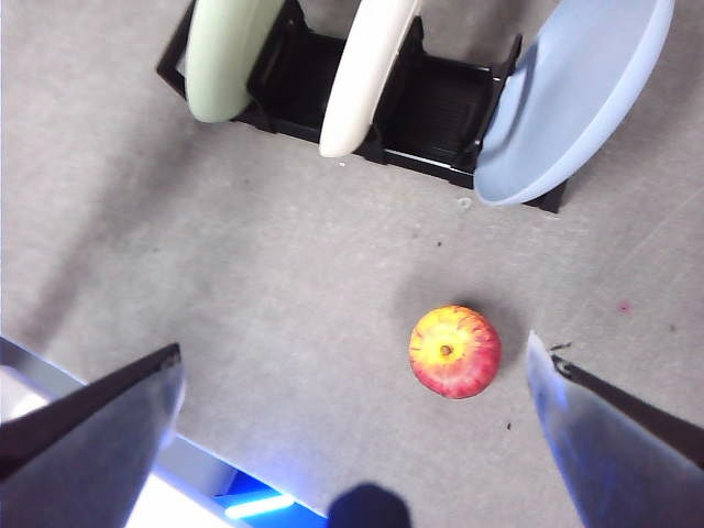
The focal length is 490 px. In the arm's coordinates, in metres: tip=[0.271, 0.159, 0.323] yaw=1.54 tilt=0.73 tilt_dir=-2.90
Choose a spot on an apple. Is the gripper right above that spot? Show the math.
Apple: pixel (453, 350)
Going straight down, the gripper lands at: (442, 407)
Gap right in the picture: about 0.015 m
Gap up in the picture: about 0.038 m
Picture right, in the arm's axes = (cos(yaw), sin(yaw)) = (cos(1.54), sin(1.54)) = (0.031, 1.000)
Picture up, in the arm's axes = (-sin(yaw), cos(yaw)) = (-1.000, 0.031)
Move = gap right * picture right + gap up * picture up = 0.015 * (0.031, 1.000) + 0.038 * (-1.000, 0.031) = (-0.038, 0.016) m
Goal = tip + move = (0.271, 0.159) + (-0.038, 0.016) = (0.233, 0.175) m
Distance to move = sqrt((-0.038)^2 + 0.016^2) = 0.041 m
Lined up (within 0.02 m)? 0.041 >= 0.02, so no
